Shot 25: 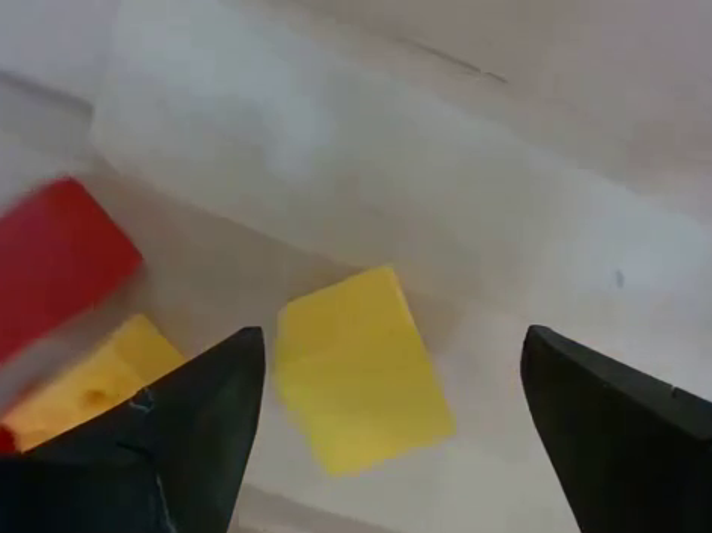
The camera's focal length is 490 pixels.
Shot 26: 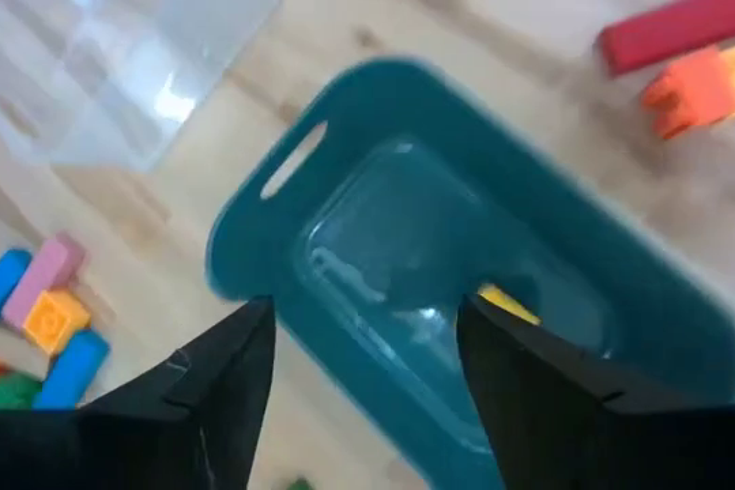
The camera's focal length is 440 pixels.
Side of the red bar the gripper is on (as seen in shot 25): right
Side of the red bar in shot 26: right.
